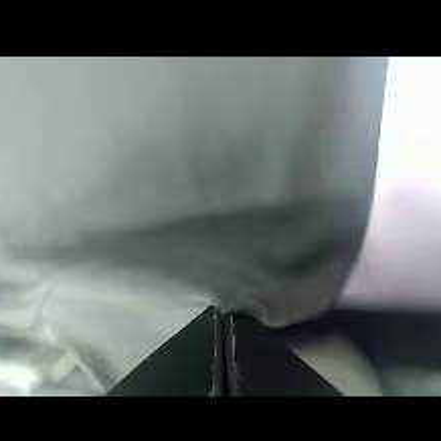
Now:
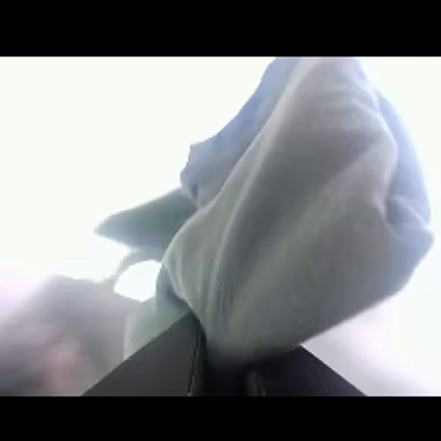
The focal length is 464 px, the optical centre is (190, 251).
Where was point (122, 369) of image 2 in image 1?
on the gripper
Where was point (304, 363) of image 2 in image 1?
on the gripper
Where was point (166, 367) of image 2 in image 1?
on the gripper
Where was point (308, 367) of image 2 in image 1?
on the gripper
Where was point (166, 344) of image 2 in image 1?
on the gripper
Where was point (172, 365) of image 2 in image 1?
on the gripper
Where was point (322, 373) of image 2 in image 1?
on the gripper
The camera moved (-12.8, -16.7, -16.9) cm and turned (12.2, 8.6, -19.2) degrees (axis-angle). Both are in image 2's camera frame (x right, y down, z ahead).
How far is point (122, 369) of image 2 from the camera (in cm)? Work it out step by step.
Same point in image 1: it moves with the camera, so can't triangulate
Depth by eye ≈ 11.1 cm
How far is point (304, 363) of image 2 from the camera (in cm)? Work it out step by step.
Same point in image 1: it moves with the camera, so can't triangulate
Depth by eye ≈ 11.5 cm
